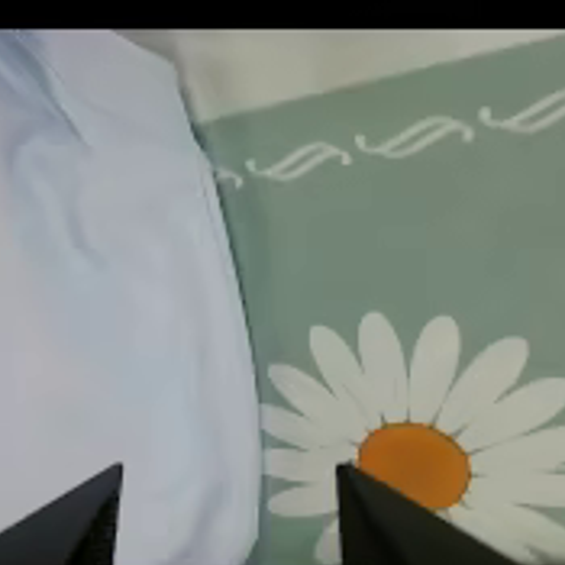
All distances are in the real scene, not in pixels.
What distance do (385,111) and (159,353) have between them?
121 millimetres

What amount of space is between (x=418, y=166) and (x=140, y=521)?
191 mm

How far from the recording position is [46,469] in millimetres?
321

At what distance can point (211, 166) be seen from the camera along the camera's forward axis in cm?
24.9

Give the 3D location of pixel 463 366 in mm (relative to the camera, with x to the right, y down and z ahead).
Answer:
(58, 27, 244)

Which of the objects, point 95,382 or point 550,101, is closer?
point 550,101

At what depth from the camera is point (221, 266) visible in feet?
0.849

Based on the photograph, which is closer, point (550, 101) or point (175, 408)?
point (550, 101)

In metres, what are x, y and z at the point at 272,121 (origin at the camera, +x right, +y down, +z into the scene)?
(-0.003, -0.051, 0.238)

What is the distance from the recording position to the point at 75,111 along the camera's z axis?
258mm

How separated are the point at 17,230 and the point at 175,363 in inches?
3.16

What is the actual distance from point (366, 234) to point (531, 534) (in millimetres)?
118

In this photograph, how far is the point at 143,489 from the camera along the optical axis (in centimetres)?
30.7

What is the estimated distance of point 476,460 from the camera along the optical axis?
0.828ft

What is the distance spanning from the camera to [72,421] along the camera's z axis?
0.306 metres

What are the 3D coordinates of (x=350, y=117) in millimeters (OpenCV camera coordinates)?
(20, -49, 230)

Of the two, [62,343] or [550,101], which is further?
[62,343]

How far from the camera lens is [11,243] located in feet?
0.935

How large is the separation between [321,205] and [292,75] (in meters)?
0.040

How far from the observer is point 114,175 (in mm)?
261

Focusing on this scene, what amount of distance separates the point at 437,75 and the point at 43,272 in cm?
16.1
